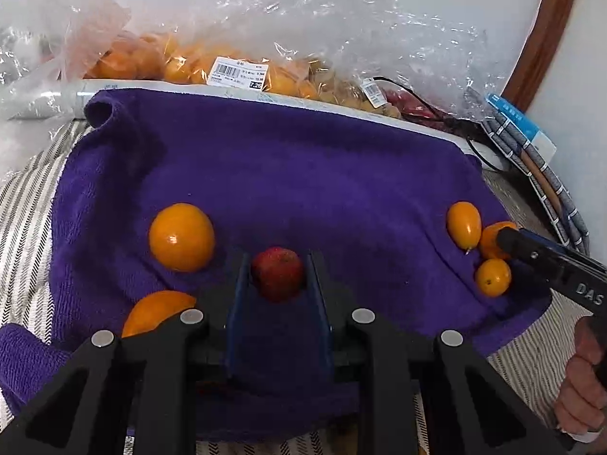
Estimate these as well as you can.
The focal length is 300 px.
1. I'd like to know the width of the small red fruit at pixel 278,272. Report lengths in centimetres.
about 2.0 centimetres
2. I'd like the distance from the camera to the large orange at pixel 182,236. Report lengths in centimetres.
about 13.0 centimetres
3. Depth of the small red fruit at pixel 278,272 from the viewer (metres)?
about 0.111 metres
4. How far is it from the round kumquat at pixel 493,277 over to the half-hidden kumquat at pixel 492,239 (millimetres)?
about 36 millimetres
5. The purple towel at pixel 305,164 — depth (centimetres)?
about 23.3 centimetres
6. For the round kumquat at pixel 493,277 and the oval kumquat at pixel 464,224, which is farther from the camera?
the oval kumquat
